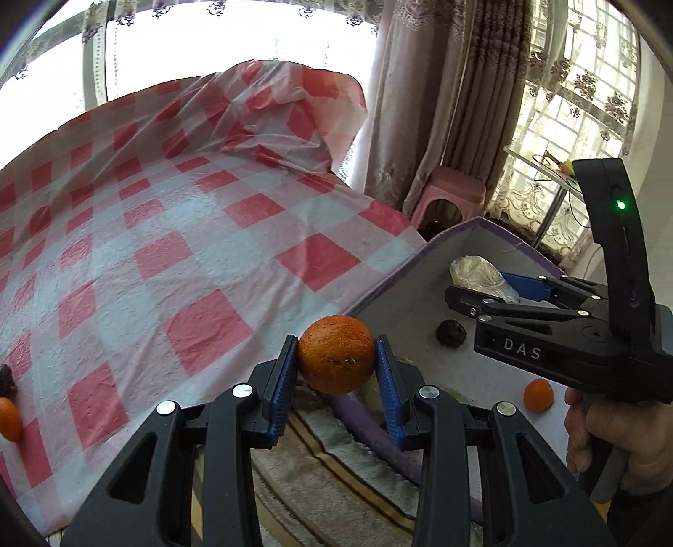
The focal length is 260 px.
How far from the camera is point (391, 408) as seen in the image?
7.6 centimetres

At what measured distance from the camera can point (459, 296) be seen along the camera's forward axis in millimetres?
174

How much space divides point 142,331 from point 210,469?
166mm

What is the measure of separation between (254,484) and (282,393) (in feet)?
0.27

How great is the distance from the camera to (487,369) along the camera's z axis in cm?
28.2

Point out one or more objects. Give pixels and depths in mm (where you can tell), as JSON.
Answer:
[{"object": "striped cloth", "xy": [316, 483], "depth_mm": 111}, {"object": "small orange", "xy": [538, 394], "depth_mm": 224}, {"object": "purple-rimmed white box", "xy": [420, 303]}, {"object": "dark fruit", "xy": [6, 378]}, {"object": "checked tablecloth", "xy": [168, 252], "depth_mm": 217}]

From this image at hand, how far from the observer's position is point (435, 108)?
82.1cm

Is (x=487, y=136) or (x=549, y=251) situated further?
(x=549, y=251)

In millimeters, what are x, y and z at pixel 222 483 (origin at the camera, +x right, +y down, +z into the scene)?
(-25, 44, 39)

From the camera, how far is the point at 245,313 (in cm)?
18.2

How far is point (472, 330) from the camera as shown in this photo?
325 mm

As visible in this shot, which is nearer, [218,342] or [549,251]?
[218,342]

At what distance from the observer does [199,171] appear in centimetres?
34.9

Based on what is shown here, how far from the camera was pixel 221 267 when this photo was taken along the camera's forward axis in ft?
0.69

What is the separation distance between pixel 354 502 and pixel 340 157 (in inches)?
17.21

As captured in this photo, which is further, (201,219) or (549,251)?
(549,251)

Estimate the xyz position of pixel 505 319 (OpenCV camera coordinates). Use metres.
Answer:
(0.087, 0.021, 0.113)

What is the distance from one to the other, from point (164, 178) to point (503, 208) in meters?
1.92
